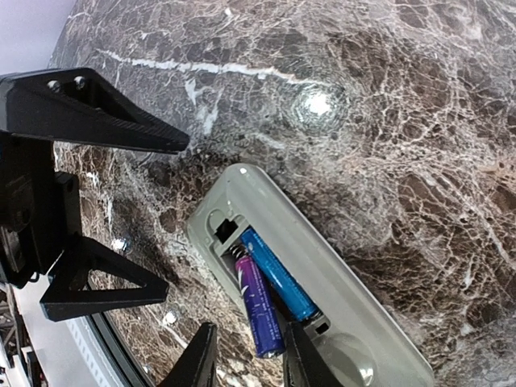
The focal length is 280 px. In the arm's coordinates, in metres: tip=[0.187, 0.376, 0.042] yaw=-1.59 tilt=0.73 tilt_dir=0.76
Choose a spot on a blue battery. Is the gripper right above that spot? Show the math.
Blue battery: at (298, 301)
Where the gripper would land: (251, 334)
Gap right in the picture ≈ 0.014 m
Gap up in the picture ≈ 0.011 m
Picture right, in the arm's axes = (cos(yaw), sin(yaw)) = (cos(-1.59), sin(-1.59)) = (-0.019, -1.000)
Picture up, in the arm's axes = (-sin(yaw), cos(yaw)) = (1.000, -0.019)
Move = gap right · picture right + gap up · picture up = 0.014 · (-0.019, -1.000) + 0.011 · (1.000, -0.019) = (0.011, -0.014) m
Target = tip + move = (0.187, 0.376) + (0.011, -0.014) = (0.198, 0.362) m
Length of the move = √(0.011² + (-0.014)²) = 0.018 m
Lined up (within 0.02 m)? 0.018 < 0.02, so yes
